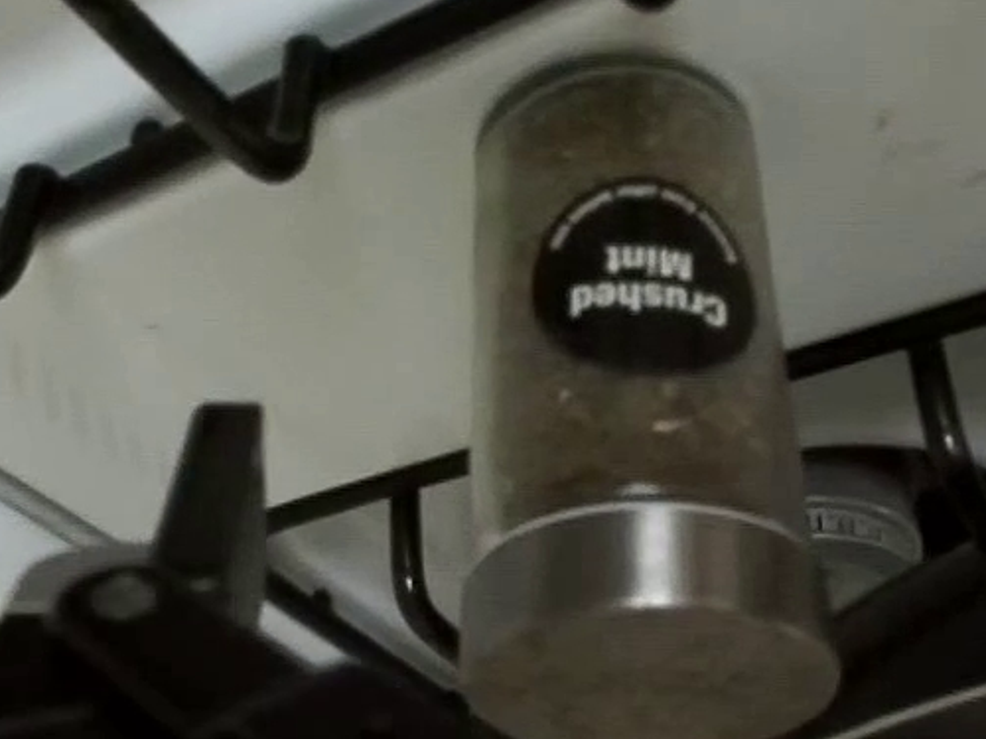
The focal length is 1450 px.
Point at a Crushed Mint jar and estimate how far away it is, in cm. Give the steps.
Position in the image: (635, 371)
Opposite edges: (472, 432), (785, 382)
Size in pixels = sqrt((785 - 472)^2 + (432 - 382)^2) = 317 px
True size ≈ 4.1 cm
Depth = focal length * true size / size in pixels = 1450 * 4.1 / 317 = 18.8 cm
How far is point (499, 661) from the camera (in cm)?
16.9
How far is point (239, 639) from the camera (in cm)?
11.1
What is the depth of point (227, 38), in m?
0.234
